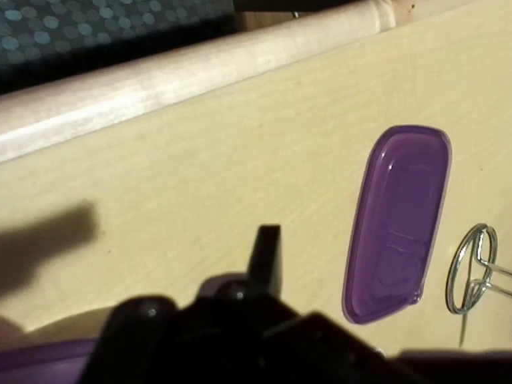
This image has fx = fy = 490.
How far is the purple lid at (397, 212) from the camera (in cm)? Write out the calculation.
Real span ≈ 21.1 cm
Edges: (373, 320), (417, 126)
Apparent span = √((417 - 373)² + (320 - 126)²) = 199 px
Distance from the camera = focal length · real span / apparent span = 490 · 21.1 / 199 = 52.0 cm
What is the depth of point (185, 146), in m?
0.317
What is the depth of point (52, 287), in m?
0.277
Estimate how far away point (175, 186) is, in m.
0.319
